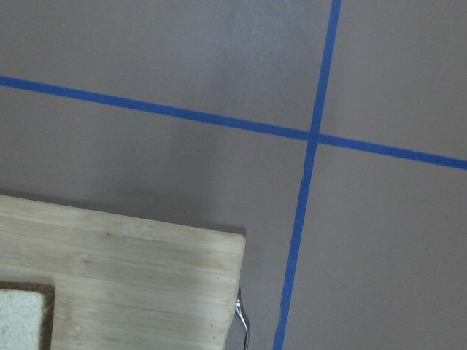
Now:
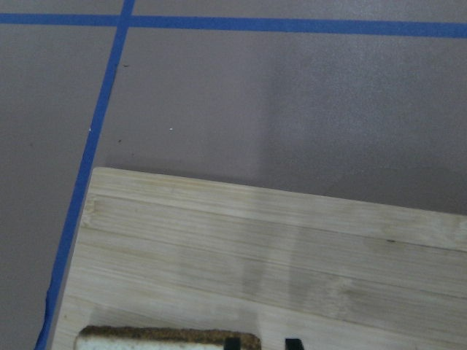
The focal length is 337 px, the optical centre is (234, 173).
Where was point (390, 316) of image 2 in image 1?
[104, 272]
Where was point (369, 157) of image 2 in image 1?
[109, 183]
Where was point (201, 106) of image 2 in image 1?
[6, 143]
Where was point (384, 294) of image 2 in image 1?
[103, 262]
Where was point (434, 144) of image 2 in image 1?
[144, 178]
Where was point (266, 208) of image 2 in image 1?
[42, 215]
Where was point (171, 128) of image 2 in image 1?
out of view
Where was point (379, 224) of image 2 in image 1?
[103, 225]
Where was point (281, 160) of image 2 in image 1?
[58, 183]
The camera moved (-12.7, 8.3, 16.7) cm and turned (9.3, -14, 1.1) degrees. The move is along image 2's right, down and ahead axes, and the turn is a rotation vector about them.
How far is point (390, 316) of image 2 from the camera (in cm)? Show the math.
In image 1: (104, 272)
Lens distortion: small
Without the rotation = (104, 272) rotated by (-9.3, 14, -1.1) degrees = (190, 329)
Parallax in x = 190 − 390 = -200 px
Pixels from centre = 190 − 234 = -44 px
Depth = (focal length × move right − pixels from centre × move ahead) ÷ parallax = (337 × (-12.7) − (-44) × 16.7) ÷ (-200) = (-4279.9 − (-734.8)) ÷ (-200) = -3545.1 ÷ (-200) = 17.7 cm
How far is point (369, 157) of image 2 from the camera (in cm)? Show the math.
In image 1: (109, 183)
Lens distortion: small
Without the rotation = (109, 183) rotated by (-9.3, 14, -1.1) degrees = (196, 238)
Parallax in x = 196 − 369 = -173 px
Pixels from centre = 196 − 234 = -38 px
Depth = (focal length × move right − pixels from centre × move ahead) ÷ parallax = (337 × (-12.7) − (-38) × 16.7) ÷ (-173) = (-4279.9 − (-634.6)) ÷ (-173) = -3645.3 ÷ (-173) = 21.1 cm
